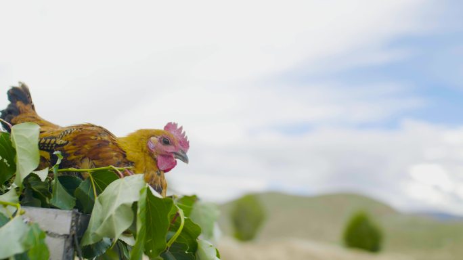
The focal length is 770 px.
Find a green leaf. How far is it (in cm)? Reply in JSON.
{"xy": [114, 209], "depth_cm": 95.5}
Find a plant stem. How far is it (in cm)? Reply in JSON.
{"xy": [92, 169], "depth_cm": 102.9}
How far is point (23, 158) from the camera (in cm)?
99.6
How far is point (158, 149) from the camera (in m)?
1.210
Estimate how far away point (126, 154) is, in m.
1.176
